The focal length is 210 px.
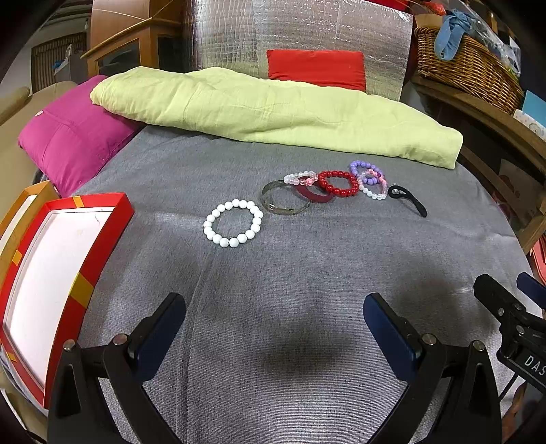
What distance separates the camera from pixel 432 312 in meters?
0.14

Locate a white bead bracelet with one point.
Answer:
[233,223]

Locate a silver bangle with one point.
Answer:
[285,202]

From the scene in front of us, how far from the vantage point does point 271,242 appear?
204 mm

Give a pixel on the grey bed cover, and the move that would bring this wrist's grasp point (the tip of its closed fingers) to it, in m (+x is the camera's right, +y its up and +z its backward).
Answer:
[290, 273], offset (0.016, 0.000, -0.048)

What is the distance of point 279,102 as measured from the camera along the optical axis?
330mm

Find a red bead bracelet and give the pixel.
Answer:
(339,183)

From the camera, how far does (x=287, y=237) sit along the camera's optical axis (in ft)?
0.68

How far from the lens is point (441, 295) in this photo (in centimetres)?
15.4

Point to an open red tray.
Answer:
(51, 270)

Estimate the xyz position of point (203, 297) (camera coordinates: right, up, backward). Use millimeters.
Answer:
(-57, -52, -161)

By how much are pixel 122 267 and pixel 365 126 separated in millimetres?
463

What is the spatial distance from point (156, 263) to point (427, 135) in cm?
53.3

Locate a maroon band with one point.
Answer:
(312,195)

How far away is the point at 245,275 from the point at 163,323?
10.2 centimetres

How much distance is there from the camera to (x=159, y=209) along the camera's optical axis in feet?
0.77

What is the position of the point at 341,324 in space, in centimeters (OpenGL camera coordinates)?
(5.4, -7.0, -14.5)

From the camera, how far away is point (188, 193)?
256 millimetres

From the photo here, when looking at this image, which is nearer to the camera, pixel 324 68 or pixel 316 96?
pixel 316 96

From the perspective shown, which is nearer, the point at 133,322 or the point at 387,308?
the point at 387,308

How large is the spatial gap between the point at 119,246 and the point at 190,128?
0.27 metres

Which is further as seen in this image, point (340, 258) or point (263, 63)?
point (263, 63)

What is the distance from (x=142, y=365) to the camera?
2.17 inches
